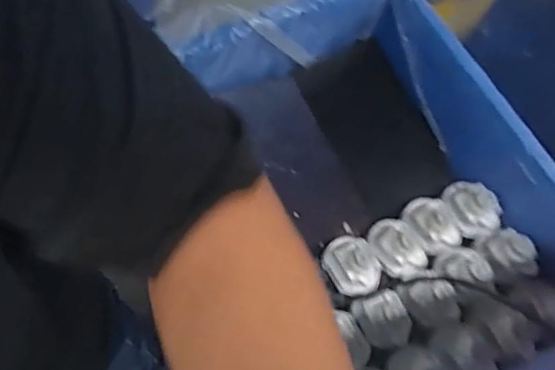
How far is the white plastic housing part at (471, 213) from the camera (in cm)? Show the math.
Endpoints: (457, 181), (488, 236)
Physical size ≈ 8.3 cm
Size in pixels = √((488 − 457)² + (236 − 181)²) = 63 px
Focal length ≈ 520 px
Depth = focal length × physical size / size in pixels = 520 × 8.3 / 63 = 68.5 cm
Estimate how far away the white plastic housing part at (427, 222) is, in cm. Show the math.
Endpoints: (416, 198), (453, 247)
Physical size ≈ 8.0 cm
Size in pixels = √((453 − 416)² + (247 − 198)²) = 61 px
Depth = focal length × physical size / size in pixels = 520 × 8.0 / 61 = 68.2 cm
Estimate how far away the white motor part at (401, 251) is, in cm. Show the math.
Endpoints: (382, 219), (413, 275)
Physical size ≈ 8.2 cm
Size in pixels = √((413 − 382)² + (275 − 219)²) = 64 px
Depth = focal length × physical size / size in pixels = 520 × 8.2 / 64 = 66.6 cm
